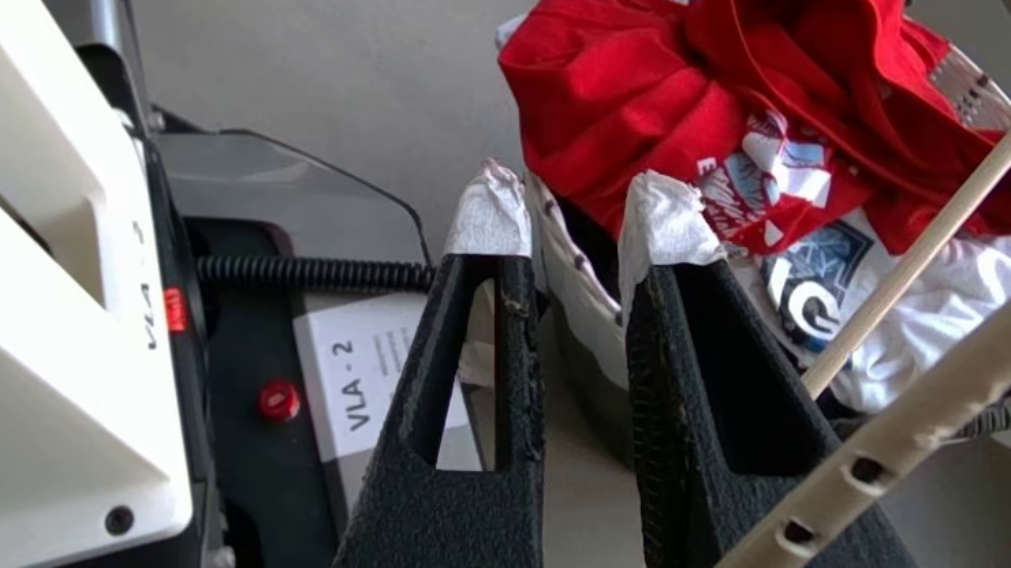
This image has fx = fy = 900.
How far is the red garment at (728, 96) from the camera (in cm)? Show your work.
Physical size ≈ 27.3 cm
Endpoints: (513, 93), (948, 101)
Size in the image = √((948 - 513)² + (101 - 93)²) = 435 px
Depth = focal length · physical size / size in the image = 900 · 27.3 / 435 = 56.5 cm
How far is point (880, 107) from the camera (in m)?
0.559
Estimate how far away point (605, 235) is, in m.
0.595
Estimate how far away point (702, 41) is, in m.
0.582
